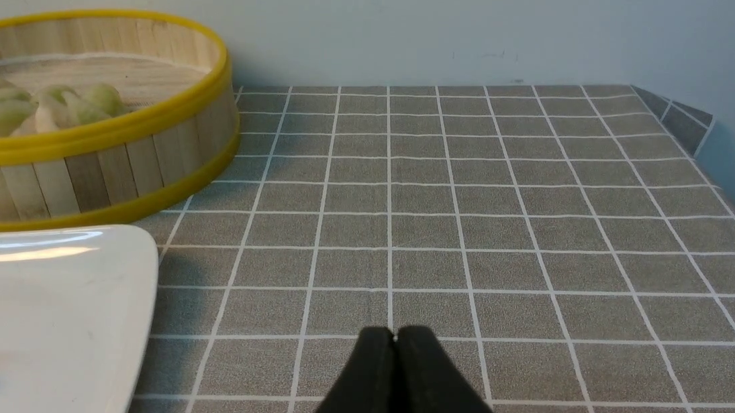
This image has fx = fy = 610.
The vector from the surface at (591, 217) to the surface at (303, 73) has a length of 12.5 inches.
From the viewpoint of this photo, the surface at (303, 73) is 23.9 inches away.
Seen from the camera, the surface at (591, 217) lies at a depth of 16.7 inches.
The surface at (71, 264) lies at roughly 14.4 inches from the camera.
